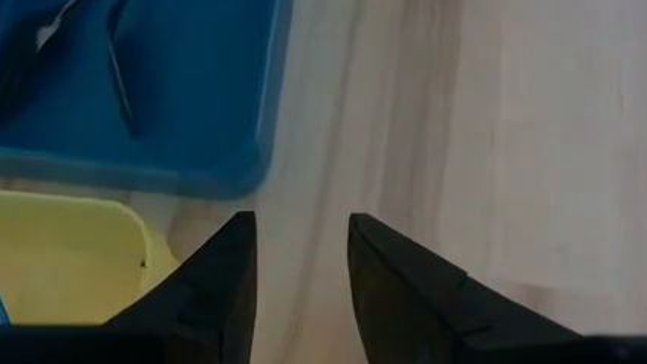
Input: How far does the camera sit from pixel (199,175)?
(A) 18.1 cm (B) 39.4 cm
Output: (A)
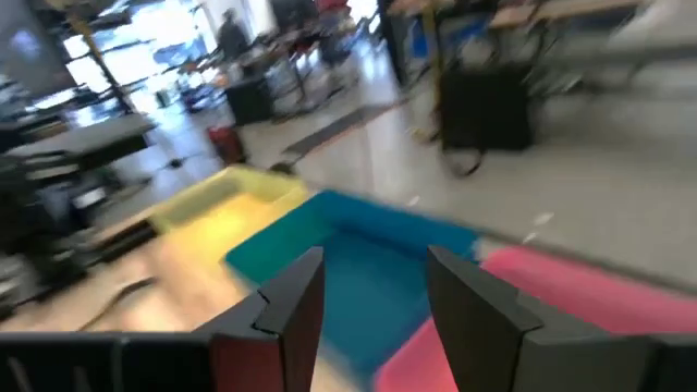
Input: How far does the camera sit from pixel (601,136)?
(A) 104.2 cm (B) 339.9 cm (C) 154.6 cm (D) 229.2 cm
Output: (D)
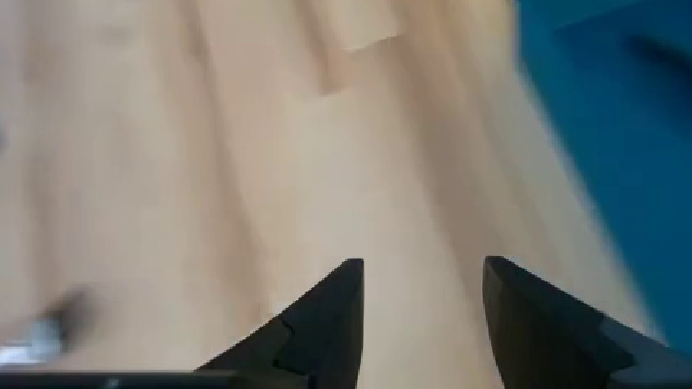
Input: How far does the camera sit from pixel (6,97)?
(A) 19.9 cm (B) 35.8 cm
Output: (B)
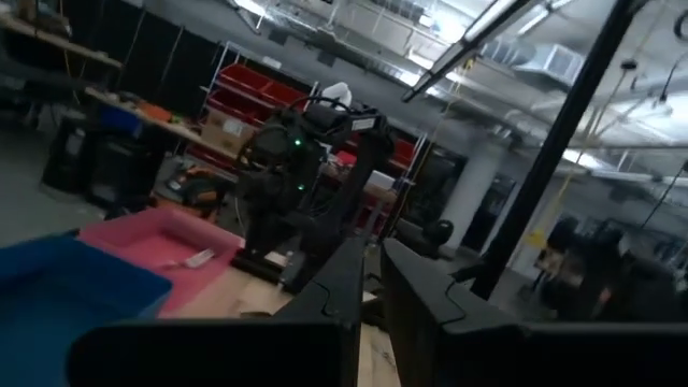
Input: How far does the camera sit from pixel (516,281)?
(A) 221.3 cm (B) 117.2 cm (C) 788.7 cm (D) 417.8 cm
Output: (D)
